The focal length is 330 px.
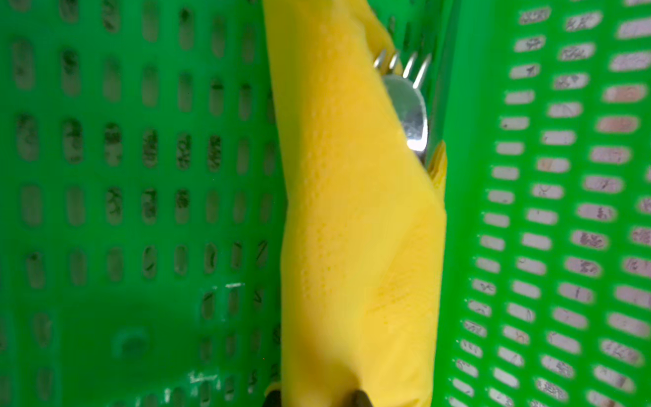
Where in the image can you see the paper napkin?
(351, 194)

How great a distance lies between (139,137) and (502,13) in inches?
4.45

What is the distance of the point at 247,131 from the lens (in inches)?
3.24

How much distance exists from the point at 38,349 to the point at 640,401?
5.74 inches

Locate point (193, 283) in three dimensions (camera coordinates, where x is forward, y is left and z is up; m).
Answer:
(0.081, 0.033, -0.019)

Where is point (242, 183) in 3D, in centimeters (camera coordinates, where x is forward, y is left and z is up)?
(8.4, 2.1, 0.4)

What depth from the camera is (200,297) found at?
0.083 metres

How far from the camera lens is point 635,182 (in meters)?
0.088

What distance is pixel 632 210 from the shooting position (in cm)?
8.8

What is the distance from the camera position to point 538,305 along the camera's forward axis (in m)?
0.104

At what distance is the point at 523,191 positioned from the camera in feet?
0.350

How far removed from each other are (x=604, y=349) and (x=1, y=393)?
0.146 m

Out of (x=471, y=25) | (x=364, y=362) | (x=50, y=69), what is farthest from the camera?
(x=471, y=25)

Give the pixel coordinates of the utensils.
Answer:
(412, 112)

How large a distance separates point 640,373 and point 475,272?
47 mm

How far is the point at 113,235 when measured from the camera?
70 millimetres

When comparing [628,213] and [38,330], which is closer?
[38,330]

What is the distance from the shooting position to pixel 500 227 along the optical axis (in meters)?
0.112

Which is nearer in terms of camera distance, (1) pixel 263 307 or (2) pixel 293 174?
(2) pixel 293 174
